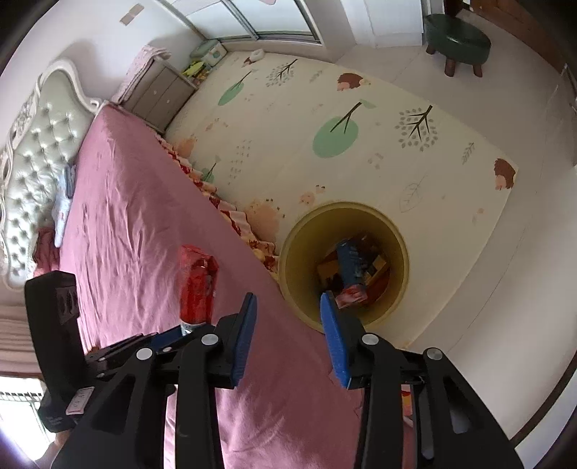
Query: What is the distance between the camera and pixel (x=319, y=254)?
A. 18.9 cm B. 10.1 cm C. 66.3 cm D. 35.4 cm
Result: C. 66.3 cm
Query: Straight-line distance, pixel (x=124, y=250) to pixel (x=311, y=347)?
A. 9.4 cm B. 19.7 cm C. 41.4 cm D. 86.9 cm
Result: C. 41.4 cm
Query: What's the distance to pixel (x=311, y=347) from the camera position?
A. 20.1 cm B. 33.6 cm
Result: B. 33.6 cm
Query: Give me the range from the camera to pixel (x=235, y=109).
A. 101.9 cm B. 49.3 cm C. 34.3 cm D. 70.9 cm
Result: A. 101.9 cm
